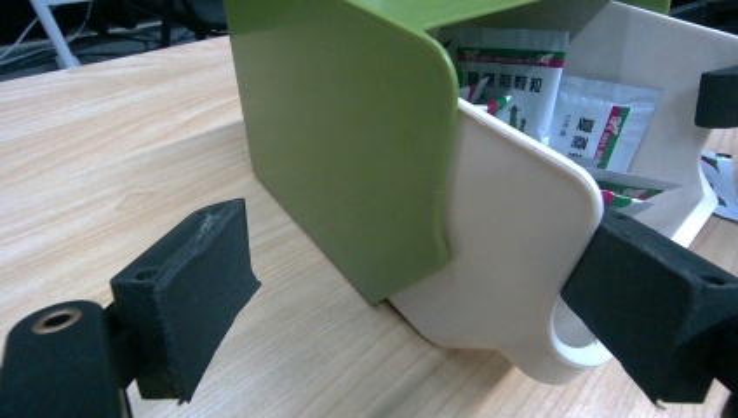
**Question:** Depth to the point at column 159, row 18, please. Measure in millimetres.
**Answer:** 1747

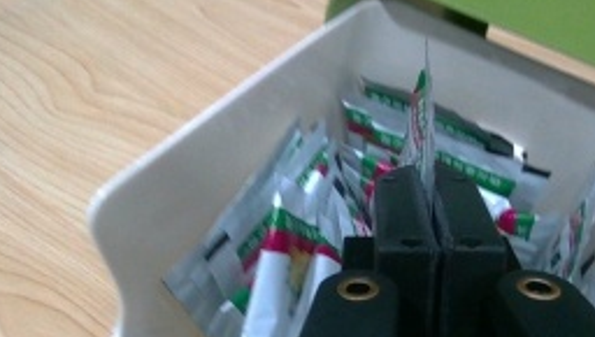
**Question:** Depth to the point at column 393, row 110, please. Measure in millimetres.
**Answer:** 195

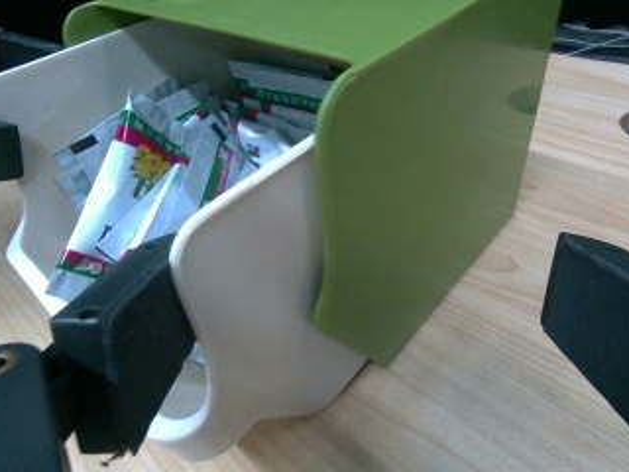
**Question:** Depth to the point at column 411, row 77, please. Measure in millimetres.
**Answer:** 104

